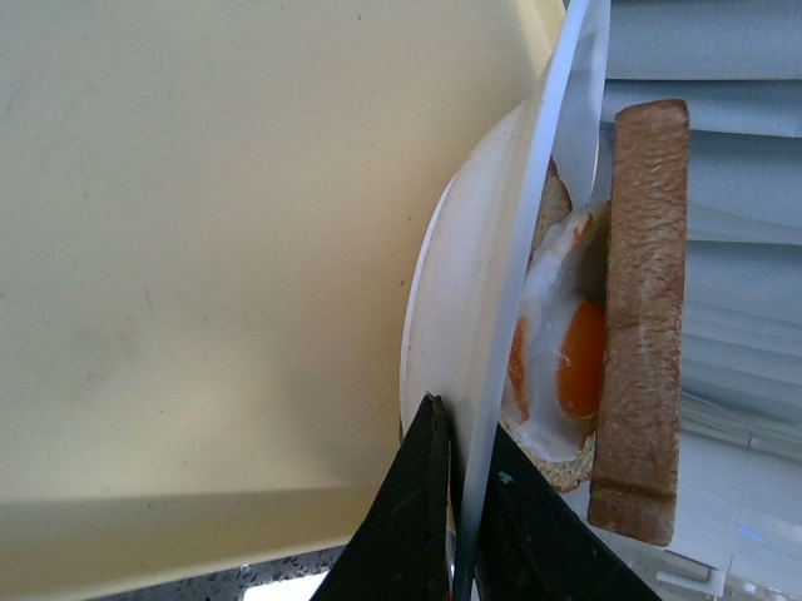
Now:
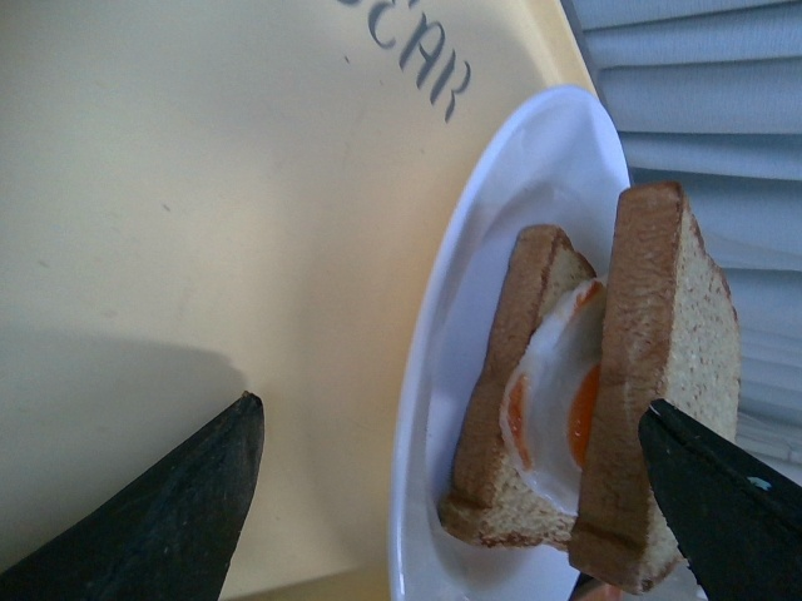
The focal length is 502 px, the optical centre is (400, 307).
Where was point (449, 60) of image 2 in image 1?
out of view
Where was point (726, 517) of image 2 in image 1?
on the gripper
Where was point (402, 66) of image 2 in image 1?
out of view
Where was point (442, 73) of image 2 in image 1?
out of view
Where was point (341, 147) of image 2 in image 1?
out of view
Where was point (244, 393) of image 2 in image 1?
on the gripper
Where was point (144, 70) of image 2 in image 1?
out of view
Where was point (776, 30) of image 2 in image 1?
out of view
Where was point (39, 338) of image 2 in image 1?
out of view
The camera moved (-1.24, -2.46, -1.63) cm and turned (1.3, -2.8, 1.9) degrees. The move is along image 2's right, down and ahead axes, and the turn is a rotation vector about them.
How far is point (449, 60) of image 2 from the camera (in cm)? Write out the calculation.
Match in image 1: out of view, so can't triangulate
Depth ≈ 14.2 cm
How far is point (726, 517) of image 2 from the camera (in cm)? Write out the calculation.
Match in image 1: it moves with the camera, so can't triangulate
Depth ≈ 7.8 cm
